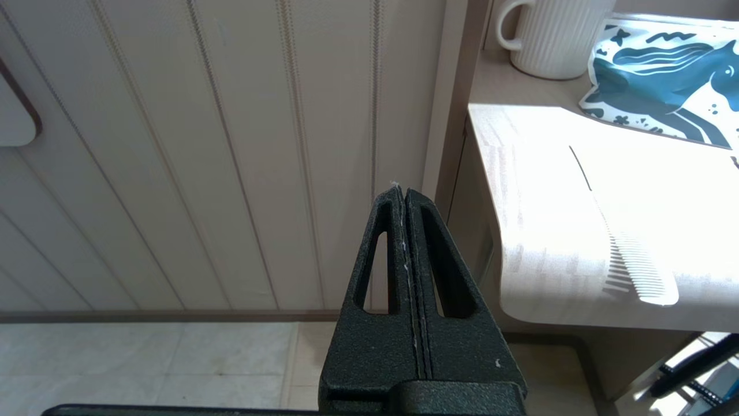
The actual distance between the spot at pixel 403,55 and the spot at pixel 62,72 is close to 34.9 cm.
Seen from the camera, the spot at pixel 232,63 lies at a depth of 37.8 cm.
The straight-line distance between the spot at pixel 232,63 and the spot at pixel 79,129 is 21.0 cm.
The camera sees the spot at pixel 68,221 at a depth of 54.6 cm.
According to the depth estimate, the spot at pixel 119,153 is 45.4 cm from the camera.
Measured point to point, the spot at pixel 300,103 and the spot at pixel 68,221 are 41.1 cm apart.
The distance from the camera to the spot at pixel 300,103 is 41.1 cm.
